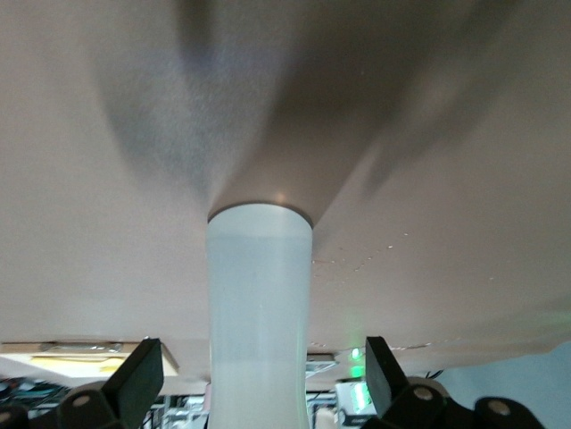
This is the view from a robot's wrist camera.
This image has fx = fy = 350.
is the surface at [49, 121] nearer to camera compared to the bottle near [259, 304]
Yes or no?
yes

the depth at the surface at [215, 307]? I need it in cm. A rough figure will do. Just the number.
20

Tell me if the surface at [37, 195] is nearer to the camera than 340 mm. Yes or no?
yes

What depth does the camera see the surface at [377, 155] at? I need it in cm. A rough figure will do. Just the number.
17

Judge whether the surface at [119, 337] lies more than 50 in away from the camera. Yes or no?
no

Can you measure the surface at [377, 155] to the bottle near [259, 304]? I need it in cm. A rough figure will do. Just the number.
10

